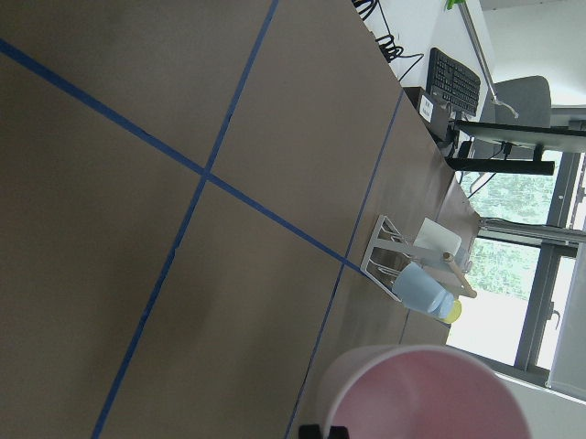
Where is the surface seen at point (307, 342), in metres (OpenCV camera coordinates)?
(0.025, 0.223, 0.785)

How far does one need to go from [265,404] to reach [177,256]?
33.5 centimetres

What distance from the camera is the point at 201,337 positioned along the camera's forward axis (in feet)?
1.90

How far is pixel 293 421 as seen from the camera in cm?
78.6

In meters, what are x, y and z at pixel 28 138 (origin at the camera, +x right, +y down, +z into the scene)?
(-0.239, -0.075, 0.383)

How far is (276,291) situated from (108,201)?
325 mm

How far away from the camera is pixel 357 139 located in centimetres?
81.1

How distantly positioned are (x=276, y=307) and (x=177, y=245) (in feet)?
0.77

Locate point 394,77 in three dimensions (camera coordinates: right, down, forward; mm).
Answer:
(209, -301, 885)

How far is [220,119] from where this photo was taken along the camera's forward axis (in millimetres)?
549

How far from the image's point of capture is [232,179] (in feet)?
1.90

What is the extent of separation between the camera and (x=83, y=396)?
0.46 metres

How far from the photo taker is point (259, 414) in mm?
705

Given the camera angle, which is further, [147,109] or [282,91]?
[282,91]

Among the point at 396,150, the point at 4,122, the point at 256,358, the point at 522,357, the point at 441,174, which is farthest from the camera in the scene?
the point at 522,357

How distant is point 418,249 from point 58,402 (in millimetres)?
656

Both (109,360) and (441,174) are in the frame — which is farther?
(441,174)

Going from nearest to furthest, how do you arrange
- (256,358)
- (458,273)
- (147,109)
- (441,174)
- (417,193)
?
(147,109) < (256,358) < (458,273) < (417,193) < (441,174)

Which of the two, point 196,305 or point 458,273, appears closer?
point 196,305

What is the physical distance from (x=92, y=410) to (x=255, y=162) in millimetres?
366

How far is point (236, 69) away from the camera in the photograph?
0.56 meters

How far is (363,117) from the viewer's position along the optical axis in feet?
2.69

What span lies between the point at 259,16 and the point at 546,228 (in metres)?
1.23
